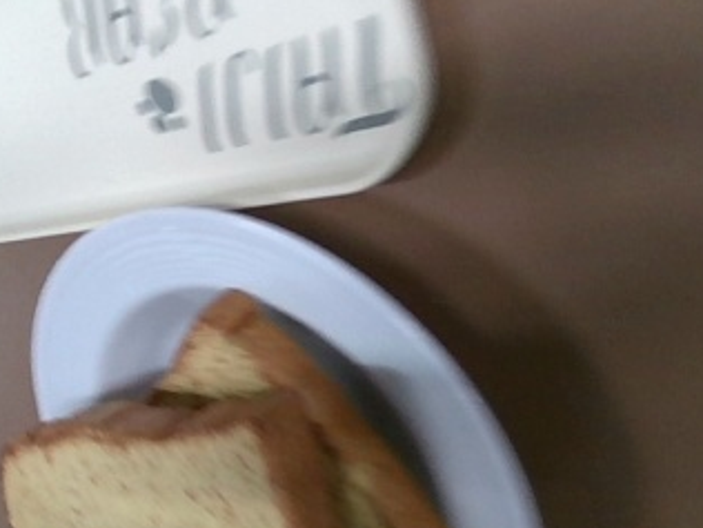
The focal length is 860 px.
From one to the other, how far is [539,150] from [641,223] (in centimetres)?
3.3

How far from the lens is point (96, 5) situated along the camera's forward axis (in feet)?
0.977

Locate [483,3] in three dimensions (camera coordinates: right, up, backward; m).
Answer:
(0.034, 0.068, -0.231)

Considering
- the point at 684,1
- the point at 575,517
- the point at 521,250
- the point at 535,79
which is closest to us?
the point at 684,1

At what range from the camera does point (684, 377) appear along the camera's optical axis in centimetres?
24.0

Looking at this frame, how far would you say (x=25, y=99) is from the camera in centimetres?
33.6

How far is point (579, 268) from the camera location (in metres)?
0.244

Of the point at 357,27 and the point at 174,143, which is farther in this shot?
the point at 174,143

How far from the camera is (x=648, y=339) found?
0.241 m

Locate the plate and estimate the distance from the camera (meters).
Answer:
(127, 292), 0.306 meters

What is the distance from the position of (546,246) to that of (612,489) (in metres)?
0.080

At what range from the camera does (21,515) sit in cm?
30.8

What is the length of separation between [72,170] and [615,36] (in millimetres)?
213

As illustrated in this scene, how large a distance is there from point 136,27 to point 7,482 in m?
0.169

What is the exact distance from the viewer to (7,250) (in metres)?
0.383

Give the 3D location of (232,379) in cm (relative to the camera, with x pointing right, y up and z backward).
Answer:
(-3.8, -3.7, -27.1)

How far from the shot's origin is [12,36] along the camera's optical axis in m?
0.326

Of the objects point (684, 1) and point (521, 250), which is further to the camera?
point (521, 250)
